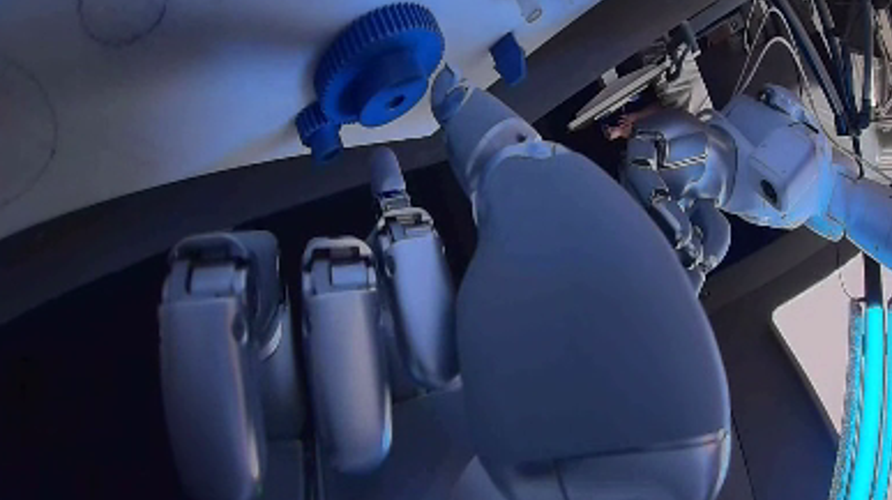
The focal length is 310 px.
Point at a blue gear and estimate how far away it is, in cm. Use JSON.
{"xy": [379, 67], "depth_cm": 11.9}
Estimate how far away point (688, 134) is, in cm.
20.2
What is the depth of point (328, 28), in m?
0.100
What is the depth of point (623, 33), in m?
0.341
